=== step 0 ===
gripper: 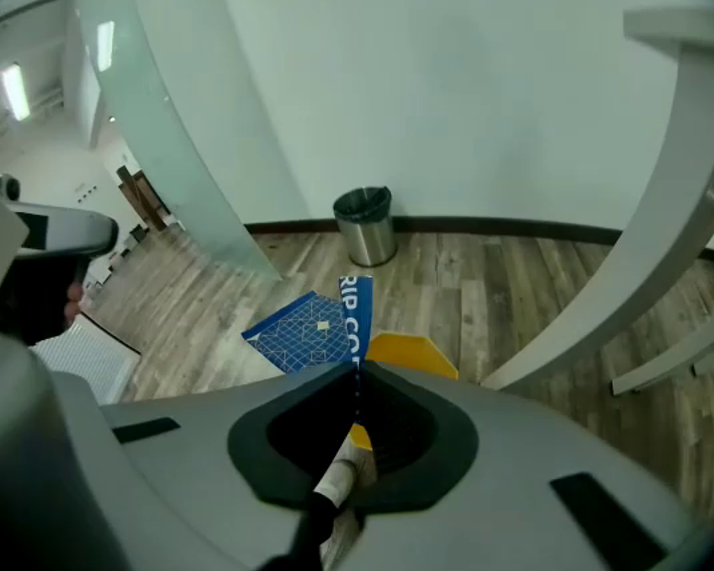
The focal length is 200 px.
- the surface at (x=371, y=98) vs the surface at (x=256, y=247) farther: The surface at (x=256, y=247)
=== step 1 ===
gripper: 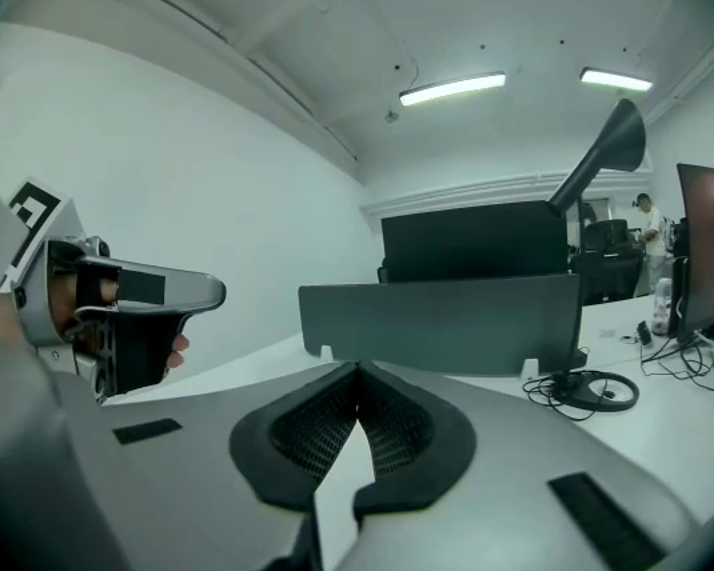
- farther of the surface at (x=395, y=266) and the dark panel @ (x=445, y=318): The surface at (x=395, y=266)
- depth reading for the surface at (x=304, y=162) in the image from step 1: 204.6 cm
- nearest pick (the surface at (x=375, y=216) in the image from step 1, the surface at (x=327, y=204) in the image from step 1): The surface at (x=327, y=204) in the image from step 1
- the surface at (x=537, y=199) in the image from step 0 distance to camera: 64.8 cm
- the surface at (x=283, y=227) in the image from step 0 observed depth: 126.5 cm
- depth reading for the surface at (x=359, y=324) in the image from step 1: 58.9 cm
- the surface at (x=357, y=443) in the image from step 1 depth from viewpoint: 32.0 cm
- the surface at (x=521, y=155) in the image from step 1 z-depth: 213.6 cm
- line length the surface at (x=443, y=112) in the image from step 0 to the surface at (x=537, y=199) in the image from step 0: 55.6 cm
